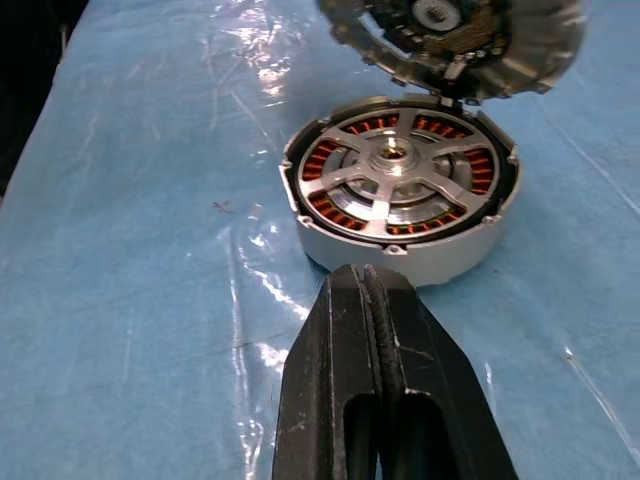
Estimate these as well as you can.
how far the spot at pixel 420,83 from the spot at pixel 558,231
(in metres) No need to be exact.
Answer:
The distance from the spot at pixel 420,83 to the spot at pixel 558,231 is 0.09 m.
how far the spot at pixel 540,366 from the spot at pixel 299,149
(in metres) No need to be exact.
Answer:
The distance from the spot at pixel 540,366 to the spot at pixel 299,149 is 0.12 m.
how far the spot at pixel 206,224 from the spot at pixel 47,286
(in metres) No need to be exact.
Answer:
The distance from the spot at pixel 206,224 to the spot at pixel 47,286 is 0.08 m.
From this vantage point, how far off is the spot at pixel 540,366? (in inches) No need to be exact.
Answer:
From where the picture was taken, the spot at pixel 540,366 is about 5 in away.
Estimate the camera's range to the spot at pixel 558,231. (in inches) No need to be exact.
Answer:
The spot at pixel 558,231 appears at a camera distance of 7 in.
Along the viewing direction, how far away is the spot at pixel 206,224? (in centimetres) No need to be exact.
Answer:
From the viewpoint of this photo, the spot at pixel 206,224 is 19 cm away.
